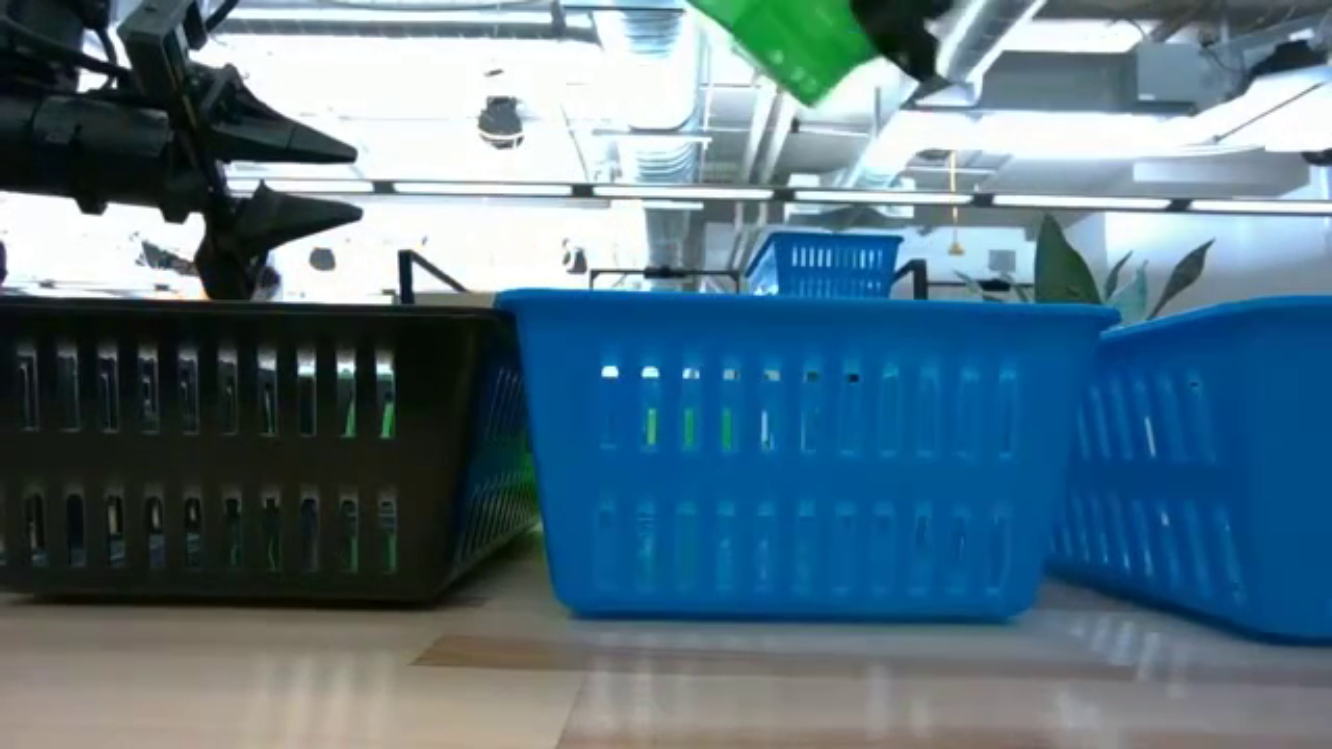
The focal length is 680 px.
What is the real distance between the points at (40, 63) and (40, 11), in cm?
2.8
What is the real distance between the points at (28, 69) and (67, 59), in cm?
2.0
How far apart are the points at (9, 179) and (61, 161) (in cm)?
3.5
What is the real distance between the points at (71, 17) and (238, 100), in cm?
10.9
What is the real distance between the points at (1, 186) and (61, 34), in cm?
9.3
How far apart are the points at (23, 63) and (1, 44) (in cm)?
1.4
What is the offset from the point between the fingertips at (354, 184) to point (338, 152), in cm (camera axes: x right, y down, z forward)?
0.0, -1.2, -2.3
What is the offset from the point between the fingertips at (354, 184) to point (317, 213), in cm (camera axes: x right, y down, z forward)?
-2.6, 1.7, 0.5
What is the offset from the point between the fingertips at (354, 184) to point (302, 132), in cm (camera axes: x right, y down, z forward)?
-1.8, -2.3, -2.7
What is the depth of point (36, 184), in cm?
37.6
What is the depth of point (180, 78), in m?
0.36
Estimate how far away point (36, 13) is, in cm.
37.5
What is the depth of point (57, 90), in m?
0.41
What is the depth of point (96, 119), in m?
0.37
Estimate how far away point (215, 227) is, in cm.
42.0
